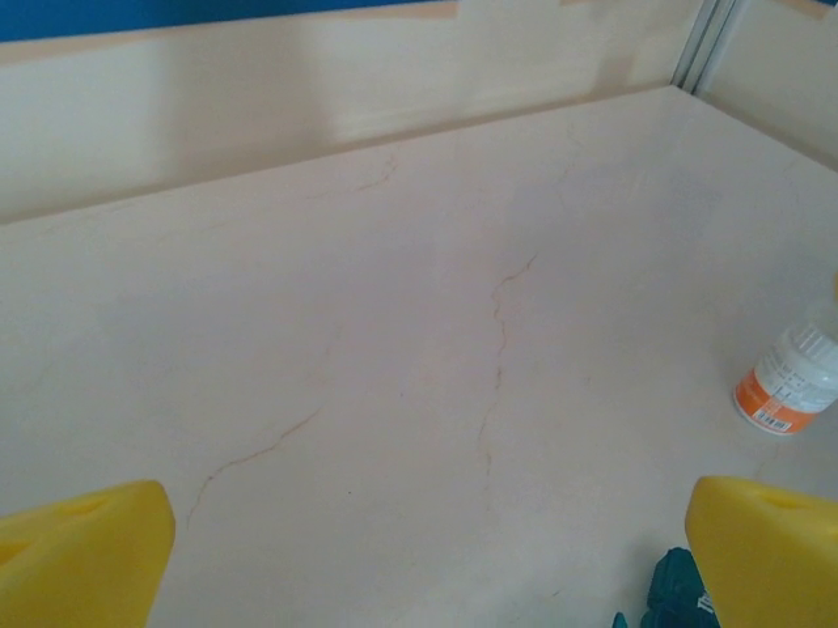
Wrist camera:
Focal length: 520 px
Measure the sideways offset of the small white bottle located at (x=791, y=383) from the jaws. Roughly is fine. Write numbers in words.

Right twenty-two centimetres

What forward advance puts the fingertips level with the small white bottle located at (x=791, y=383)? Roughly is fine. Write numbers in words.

Nineteen centimetres

